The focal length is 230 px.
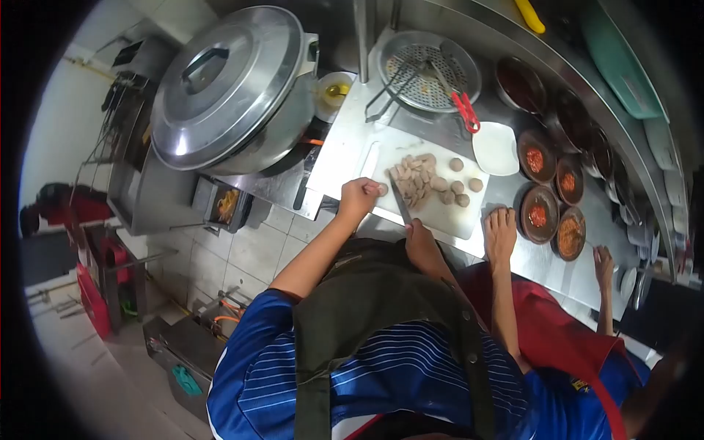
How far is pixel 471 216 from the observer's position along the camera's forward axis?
0.513m

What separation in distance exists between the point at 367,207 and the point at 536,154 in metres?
0.527

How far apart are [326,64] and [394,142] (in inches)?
21.02

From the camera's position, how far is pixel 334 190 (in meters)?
0.546

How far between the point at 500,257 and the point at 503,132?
34.0 cm

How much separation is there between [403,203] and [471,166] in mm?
208

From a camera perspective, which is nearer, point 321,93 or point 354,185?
point 354,185

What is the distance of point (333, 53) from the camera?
700 mm

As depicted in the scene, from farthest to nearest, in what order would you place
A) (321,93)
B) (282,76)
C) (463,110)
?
(321,93) > (463,110) > (282,76)

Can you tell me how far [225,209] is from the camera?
1016 millimetres

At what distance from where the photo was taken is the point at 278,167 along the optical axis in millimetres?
799

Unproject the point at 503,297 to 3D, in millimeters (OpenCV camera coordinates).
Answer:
(320, 172, 426)

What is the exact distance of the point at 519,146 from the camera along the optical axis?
0.494 m

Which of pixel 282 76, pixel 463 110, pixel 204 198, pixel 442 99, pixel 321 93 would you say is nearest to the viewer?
pixel 282 76

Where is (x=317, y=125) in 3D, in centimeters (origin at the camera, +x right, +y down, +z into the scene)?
(-17.0, -35.0, 75.2)

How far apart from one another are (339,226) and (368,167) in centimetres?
18.4

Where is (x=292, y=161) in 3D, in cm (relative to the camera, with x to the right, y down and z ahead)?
(-27.2, -23.0, 79.8)

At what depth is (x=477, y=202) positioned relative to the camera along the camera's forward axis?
51.0cm

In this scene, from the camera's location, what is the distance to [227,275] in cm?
154.4

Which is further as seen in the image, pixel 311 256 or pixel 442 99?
pixel 442 99

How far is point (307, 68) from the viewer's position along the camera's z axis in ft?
1.283

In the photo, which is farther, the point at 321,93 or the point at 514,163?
the point at 321,93

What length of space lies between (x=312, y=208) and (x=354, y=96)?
16.68 inches
